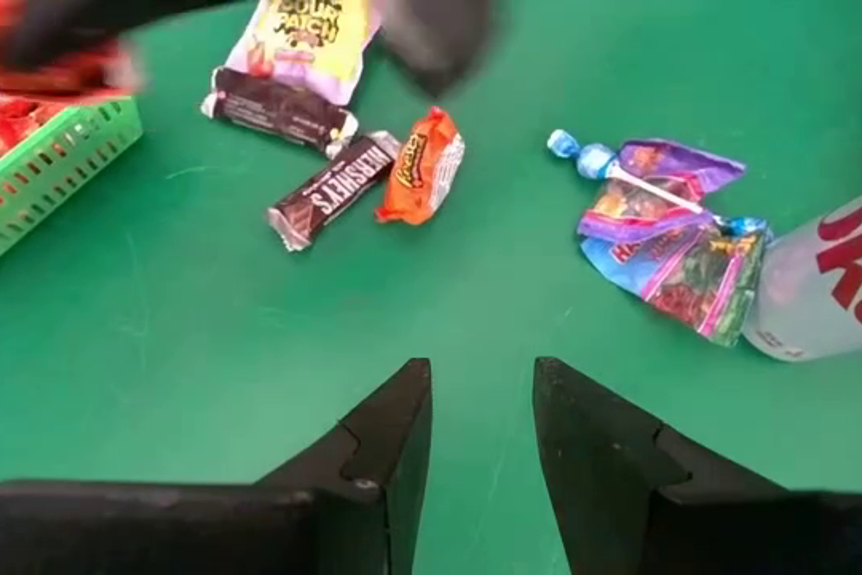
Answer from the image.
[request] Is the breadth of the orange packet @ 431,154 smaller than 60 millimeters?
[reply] yes
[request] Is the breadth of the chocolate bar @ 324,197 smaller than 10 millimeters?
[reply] no
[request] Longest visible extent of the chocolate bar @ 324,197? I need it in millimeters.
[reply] It measures roughly 88 millimeters.
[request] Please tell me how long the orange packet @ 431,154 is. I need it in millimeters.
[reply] Roughly 65 millimeters at its longest.
